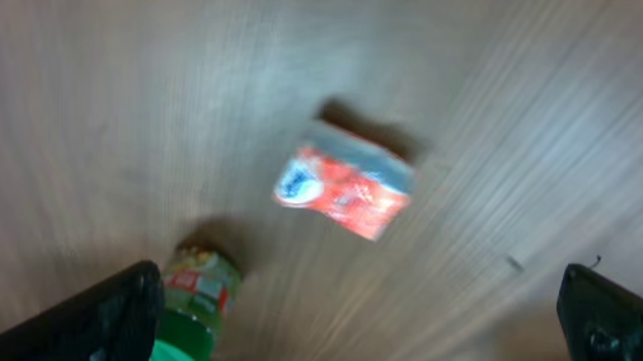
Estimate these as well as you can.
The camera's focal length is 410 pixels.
How much should the hand move in the plane perpendicular to the gripper's axis to point right at the green lid at 184,340?
A) left by 12.7 centimeters / down by 18.7 centimeters
B) right by 12.7 centimeters / down by 18.7 centimeters
C) right by 12.7 centimeters / up by 18.7 centimeters
D) left by 12.7 centimeters / up by 18.7 centimeters
A
What's the approach distance from the fingertips to the green lid at 184,340?
A) 59.0 centimeters
B) 124.6 centimeters
C) 13.2 centimeters
D) 27.9 centimeters
C
